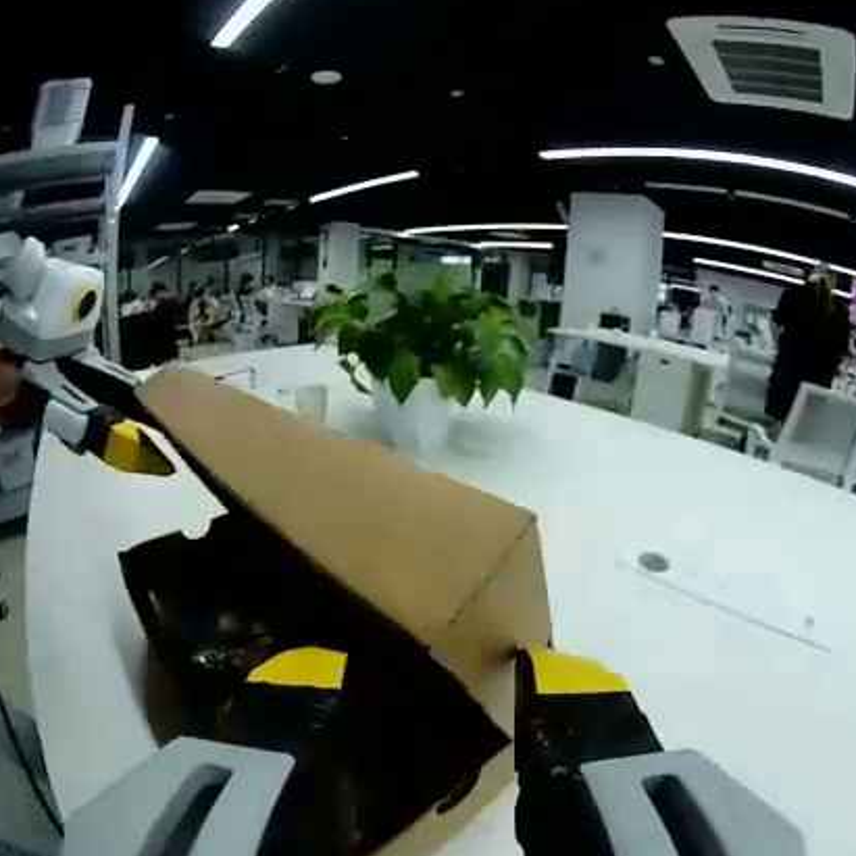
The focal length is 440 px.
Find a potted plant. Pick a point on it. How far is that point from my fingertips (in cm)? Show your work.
Where the fingertips would meet: pixel (470, 621), depth: about 12.8 cm
Potted plant: pixel (448, 342), depth: about 65.4 cm
Ahead = object depth - fingertip depth = 65.4 - 12.8 = 52.6 cm
Right of the fingertips: about 1.1 cm
Down from the fingertips: about -20.5 cm
Distance = sqrt(ahead^2 + right^2 + down^2) = sqrt(52.6^2 + 1.1^2 + (-20.5)^2) = 56.5 cm
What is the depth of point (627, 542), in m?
0.500
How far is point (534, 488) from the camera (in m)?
0.635
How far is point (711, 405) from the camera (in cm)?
282.5
